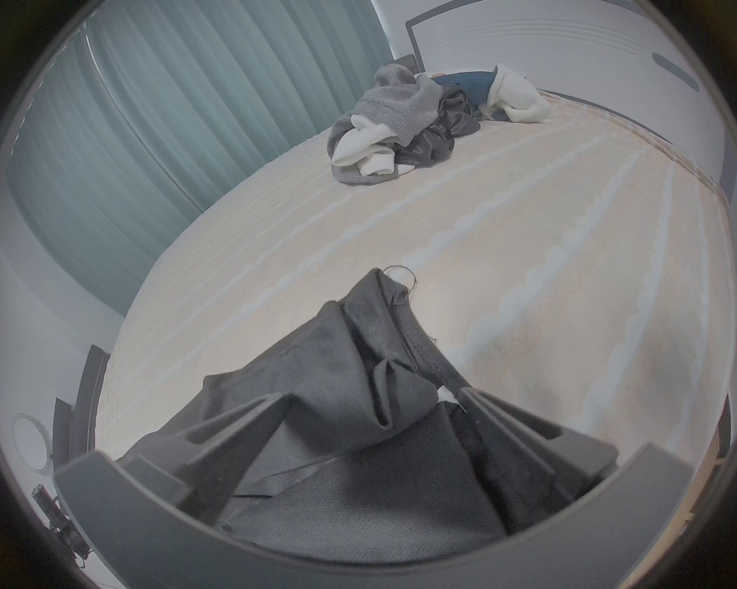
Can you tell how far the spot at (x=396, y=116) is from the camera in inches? From the viewpoint of this photo, the spot at (x=396, y=116) is 7.1 in away.
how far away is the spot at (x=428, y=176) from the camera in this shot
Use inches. The estimated depth of the spot at (x=428, y=176) from the camera is 8.7 in.
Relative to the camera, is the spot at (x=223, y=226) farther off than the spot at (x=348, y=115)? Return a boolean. True
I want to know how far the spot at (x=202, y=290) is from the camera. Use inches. The distance between the lens and the spot at (x=202, y=290) is 10.8 in.
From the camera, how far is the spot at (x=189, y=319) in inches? From the lens, the spot at (x=189, y=319) is about 9.6 in away.
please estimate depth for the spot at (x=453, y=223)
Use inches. The distance between the lens and the spot at (x=453, y=223) is 6.4 in.
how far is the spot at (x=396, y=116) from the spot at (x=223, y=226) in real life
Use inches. distance from the spot at (x=223, y=226) to the spot at (x=396, y=116) is roughly 19.8 in
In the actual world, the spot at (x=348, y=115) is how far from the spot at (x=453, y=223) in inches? The segment joining the spot at (x=348, y=115) and the spot at (x=453, y=223) has a length of 11.4 in.
